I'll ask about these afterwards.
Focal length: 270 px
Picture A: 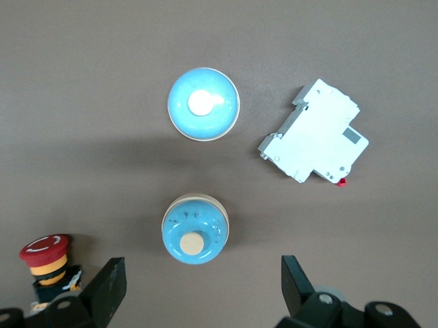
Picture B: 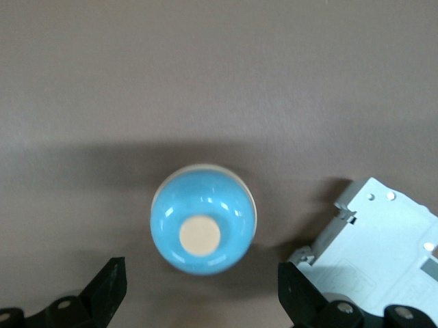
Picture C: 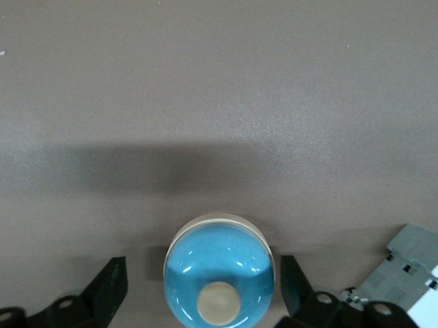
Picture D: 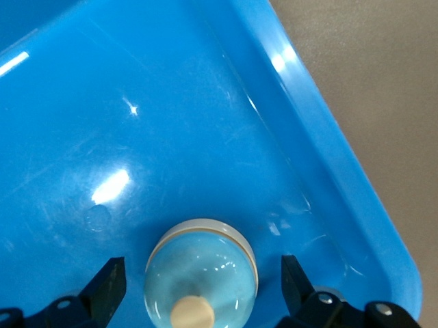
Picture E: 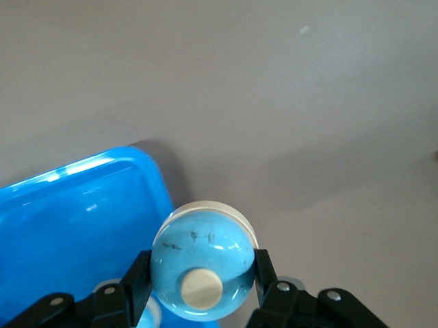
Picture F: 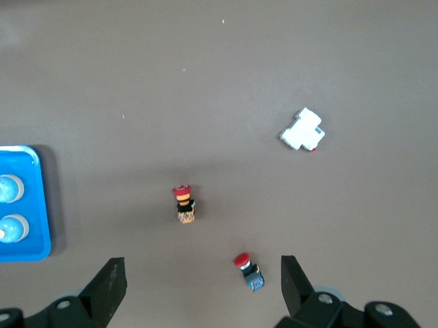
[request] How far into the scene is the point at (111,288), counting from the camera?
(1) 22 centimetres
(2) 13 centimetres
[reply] 2
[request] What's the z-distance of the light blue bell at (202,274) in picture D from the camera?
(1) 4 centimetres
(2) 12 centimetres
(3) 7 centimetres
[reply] 2
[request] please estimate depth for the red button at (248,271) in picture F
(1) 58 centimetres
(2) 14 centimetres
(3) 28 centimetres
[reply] 1
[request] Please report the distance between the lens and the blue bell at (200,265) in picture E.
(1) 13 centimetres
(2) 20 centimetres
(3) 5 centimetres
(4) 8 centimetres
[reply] 1
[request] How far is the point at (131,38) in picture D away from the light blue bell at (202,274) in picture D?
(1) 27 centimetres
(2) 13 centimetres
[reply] 2
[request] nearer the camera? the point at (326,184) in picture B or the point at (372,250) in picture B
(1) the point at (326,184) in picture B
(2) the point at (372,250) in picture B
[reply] 2
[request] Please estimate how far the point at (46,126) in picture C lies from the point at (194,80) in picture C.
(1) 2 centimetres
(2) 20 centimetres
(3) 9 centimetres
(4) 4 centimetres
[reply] 3
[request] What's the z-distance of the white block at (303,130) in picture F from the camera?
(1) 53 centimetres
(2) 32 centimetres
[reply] 1
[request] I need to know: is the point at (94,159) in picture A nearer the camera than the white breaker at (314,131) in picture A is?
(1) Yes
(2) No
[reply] 2
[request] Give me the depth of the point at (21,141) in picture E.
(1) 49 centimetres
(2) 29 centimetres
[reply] 2
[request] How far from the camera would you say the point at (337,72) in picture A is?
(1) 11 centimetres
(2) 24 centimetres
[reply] 2
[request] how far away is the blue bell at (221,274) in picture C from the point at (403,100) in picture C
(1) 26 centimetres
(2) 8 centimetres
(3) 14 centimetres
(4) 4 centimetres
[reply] 3
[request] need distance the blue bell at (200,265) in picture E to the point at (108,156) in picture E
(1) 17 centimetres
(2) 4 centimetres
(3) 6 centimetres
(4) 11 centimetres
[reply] 1
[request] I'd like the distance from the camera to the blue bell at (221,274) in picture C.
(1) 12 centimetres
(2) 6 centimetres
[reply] 1
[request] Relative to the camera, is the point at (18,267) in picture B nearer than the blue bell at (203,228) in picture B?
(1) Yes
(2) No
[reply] 2
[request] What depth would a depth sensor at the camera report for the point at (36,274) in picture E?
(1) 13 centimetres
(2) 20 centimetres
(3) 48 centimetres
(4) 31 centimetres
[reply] 4
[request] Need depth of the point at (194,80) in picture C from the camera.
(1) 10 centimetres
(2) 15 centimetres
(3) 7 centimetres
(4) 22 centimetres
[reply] 2
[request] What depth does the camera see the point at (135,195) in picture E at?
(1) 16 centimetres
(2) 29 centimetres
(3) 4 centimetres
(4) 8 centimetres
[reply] 2
